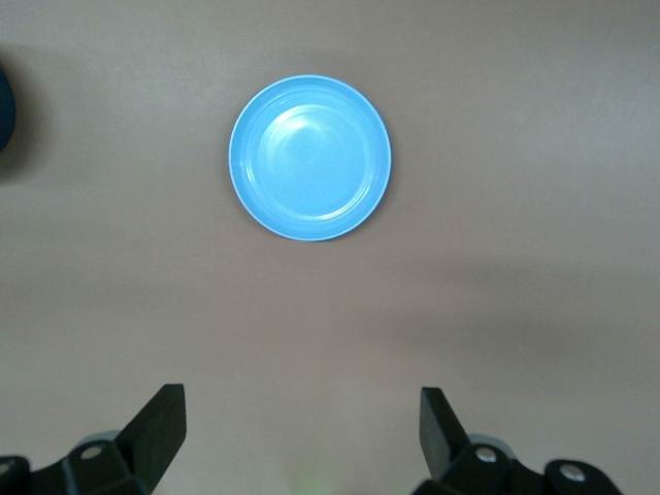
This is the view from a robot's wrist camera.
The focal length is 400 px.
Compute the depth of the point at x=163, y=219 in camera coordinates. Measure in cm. 53.5 cm
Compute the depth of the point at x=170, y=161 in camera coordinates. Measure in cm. 51.8 cm
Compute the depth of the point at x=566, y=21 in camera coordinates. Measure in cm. 46.6 cm
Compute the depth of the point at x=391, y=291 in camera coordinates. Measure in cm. 54.6 cm
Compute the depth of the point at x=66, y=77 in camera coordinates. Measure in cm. 49.9 cm
